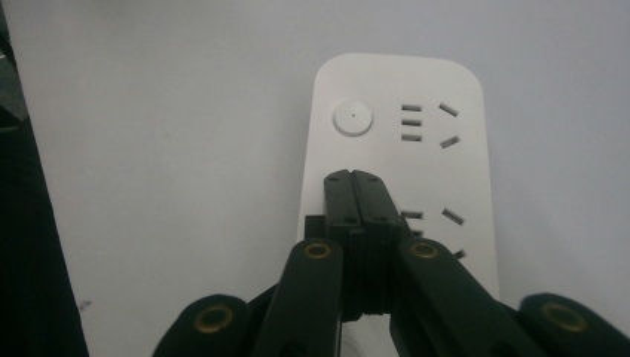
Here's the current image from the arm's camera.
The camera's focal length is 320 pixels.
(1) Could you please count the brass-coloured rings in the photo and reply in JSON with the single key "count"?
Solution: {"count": 4}
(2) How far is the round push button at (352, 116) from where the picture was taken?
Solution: Roughly 12.1 cm.
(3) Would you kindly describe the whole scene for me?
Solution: A black robotic gripper with its fingers closed reaches in from the bottom of the photo, over a white power strip lying on a pale, plain surface. The power strip has a round button and several socket slots. A dark area is visible past the edge of the surface on the left.
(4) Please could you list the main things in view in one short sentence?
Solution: There is a white power strip, a black gripper and a pale flat surface.
